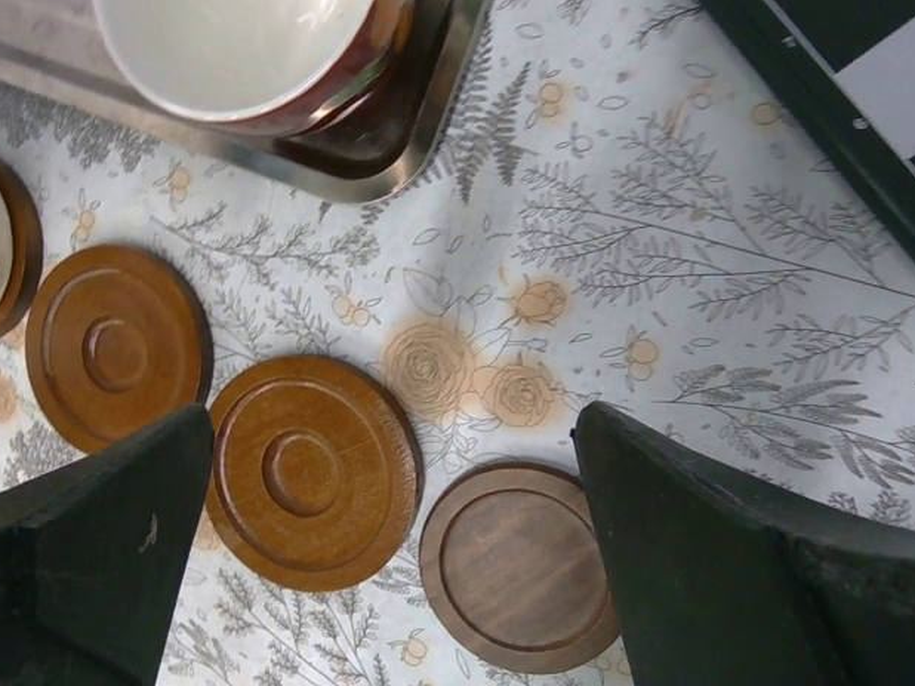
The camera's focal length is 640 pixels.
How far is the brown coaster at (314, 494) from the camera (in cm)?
29.8
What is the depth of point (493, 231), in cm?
26.7
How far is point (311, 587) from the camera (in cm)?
29.3
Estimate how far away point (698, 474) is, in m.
0.096
